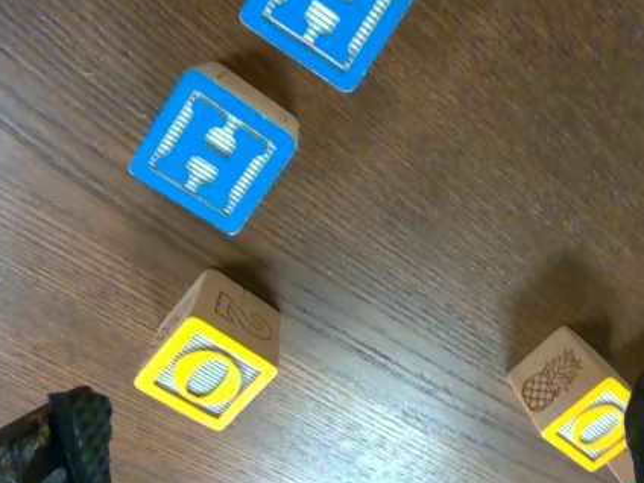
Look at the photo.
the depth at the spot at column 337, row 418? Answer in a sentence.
The spot at column 337, row 418 appears at a camera distance of 0.189 metres.

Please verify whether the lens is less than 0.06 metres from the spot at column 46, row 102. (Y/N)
N

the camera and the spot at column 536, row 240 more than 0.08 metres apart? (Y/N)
Y

